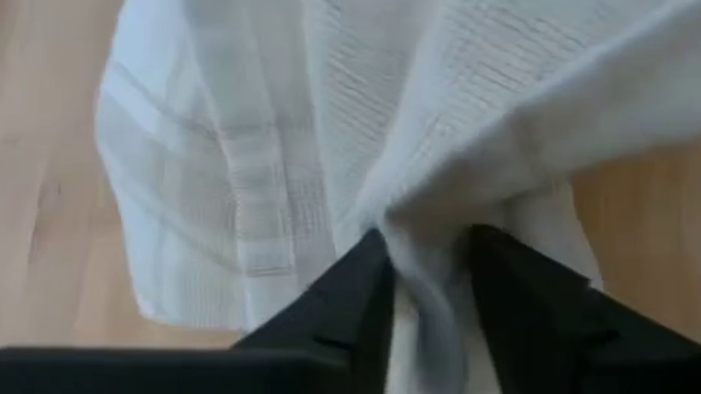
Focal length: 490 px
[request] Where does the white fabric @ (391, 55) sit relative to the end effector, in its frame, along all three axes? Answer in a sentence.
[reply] In the tool frame, the white fabric is offset from the fingertips by 0.4 inches to the left, 1.7 inches up and 0.8 inches forward.
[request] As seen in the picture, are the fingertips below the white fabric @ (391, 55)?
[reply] Yes.
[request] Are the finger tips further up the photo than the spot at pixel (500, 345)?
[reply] Yes.
